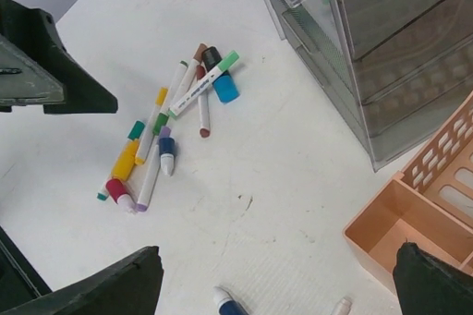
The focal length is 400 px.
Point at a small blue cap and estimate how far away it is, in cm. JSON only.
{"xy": [224, 87], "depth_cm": 52.3}
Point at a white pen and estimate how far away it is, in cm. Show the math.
Position in the image: (200, 87)
Endpoints: (169, 116), (237, 52)
Apparent span = √((237 − 169)² + (116 − 52)²) = 93 px
Actual span ≈ 12.3 cm
Distance from the camera = focal length × actual span ÷ apparent span = 400 × 12.3 ÷ 93 = 52.9 cm
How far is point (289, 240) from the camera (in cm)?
42.4
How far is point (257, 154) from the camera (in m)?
0.482
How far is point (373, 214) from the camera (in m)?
0.338
